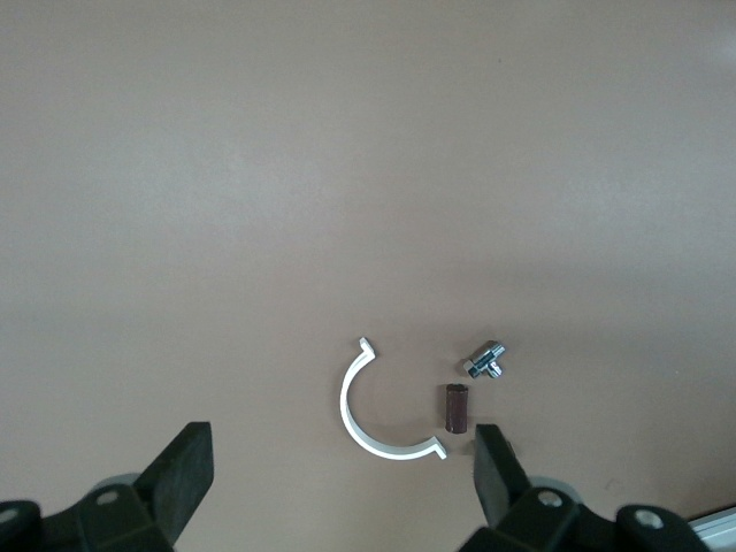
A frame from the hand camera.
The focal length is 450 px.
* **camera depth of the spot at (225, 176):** 589 mm.
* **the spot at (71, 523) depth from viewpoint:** 103 mm.
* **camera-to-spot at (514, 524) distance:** 96 mm.
